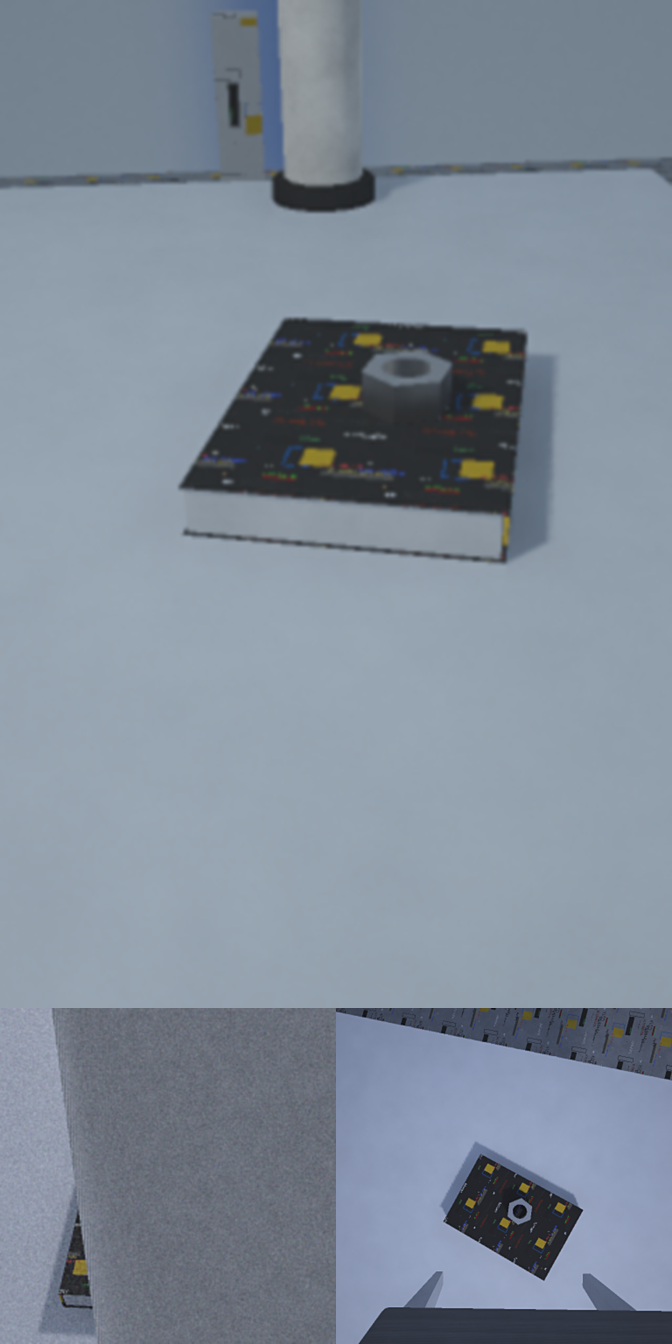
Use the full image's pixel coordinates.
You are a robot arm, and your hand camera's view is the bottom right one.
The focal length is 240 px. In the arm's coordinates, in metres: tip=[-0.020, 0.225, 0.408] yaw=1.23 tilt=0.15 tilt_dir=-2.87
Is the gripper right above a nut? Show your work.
Nut: pixel (522, 1218)
Spot straight below the gripper: (514, 1212)
Offset right in the image ≈ 0.013 m
Offset up in the image ≈ -0.008 m
Image right, in the arm's axes = (cos(yaw), sin(yaw)) = (cos(1.23), sin(1.23)) = (0.334, 0.942)
Image up, in the arm's axes = (-sin(yaw), cos(yaw)) = (-0.942, 0.334)
Move = offset right · image right + offset up · image up = 0.013 · (0.334, 0.942) + (-0.008) · (-0.942, 0.334) = (0.012, 0.010) m
Goal = tip + move = (-0.020, 0.225) + (0.012, 0.010) = (-0.008, 0.235) m
Length of the move = √(0.012² + 0.010²) = 0.016 m
Lined up (within 0.02 m)? 0.016 < 0.02, so yes
